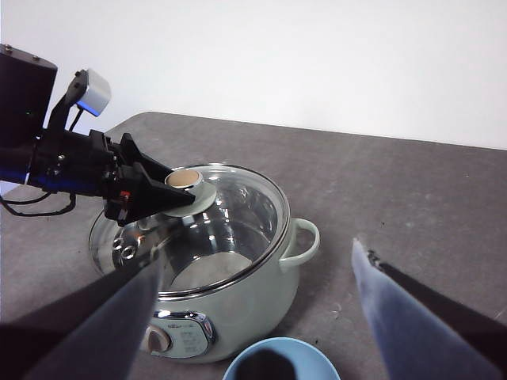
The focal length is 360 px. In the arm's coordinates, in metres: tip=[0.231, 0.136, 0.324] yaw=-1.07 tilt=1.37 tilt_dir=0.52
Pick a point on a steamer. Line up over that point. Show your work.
Steamer: at (238, 308)
Where the gripper would land: below the image
Gap right in the image ≈ -0.036 m
Gap up in the image ≈ 0.140 m
Image right, in the arm's axes = (cos(yaw), sin(yaw)) = (cos(-1.07), sin(-1.07)) = (0.480, -0.877)
Image up, in the arm's axes = (-sin(yaw), cos(yaw)) = (0.877, 0.480)
Move = gap right * image right + gap up * image up = -0.036 * (0.480, -0.877) + 0.140 * (0.877, 0.480) = (0.106, 0.099) m
New position = tip + move = (0.231, 0.136) + (0.106, 0.099) = (0.337, 0.235) m
Length of the move = sqrt(0.106^2 + 0.099^2) = 0.145 m
Lined up to begin with (within 0.02 m)? 0.145 >= 0.02, so no
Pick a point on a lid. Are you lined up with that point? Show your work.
Lid: at (229, 214)
Where the gripper would land: below the image
Gap right in the image ≈ -0.059 m
Gap up in the image ≈ 0.309 m
Image right, in the arm's axes = (cos(yaw), sin(yaw)) = (cos(-1.07), sin(-1.07)) = (0.480, -0.877)
Image up, in the arm's axes = (-sin(yaw), cos(yaw)) = (0.877, 0.480)
Move = gap right * image right + gap up * image up = -0.059 * (0.480, -0.877) + 0.309 * (0.877, 0.480) = (0.243, 0.200) m
New position = tip + move = (0.231, 0.136) + (0.243, 0.200) = (0.474, 0.336) m
Length of the move = sqrt(0.243^2 + 0.200^2) = 0.315 m
Lined up (within 0.02 m)? 0.315 >= 0.02, so no
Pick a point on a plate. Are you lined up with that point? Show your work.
Plate: at (277, 361)
Where the gripper would land: below the image
Gap right in the image ≈ -0.001 m
Gap up in the image ≈ 0.125 m
Image right, in the arm's axes = (cos(yaw), sin(yaw)) = (cos(-1.07), sin(-1.07)) = (0.480, -0.877)
Image up, in the arm's axes = (-sin(yaw), cos(yaw)) = (0.877, 0.480)
Move = gap right * image right + gap up * image up = -0.001 * (0.480, -0.877) + 0.125 * (0.877, 0.480) = (0.109, 0.061) m
New position = tip + move = (0.231, 0.136) + (0.109, 0.061) = (0.340, 0.197) m
Length of the move = sqrt(0.109^2 + 0.061^2) = 0.125 m
Lined up (within 0.02 m)? 0.125 >= 0.02, so no
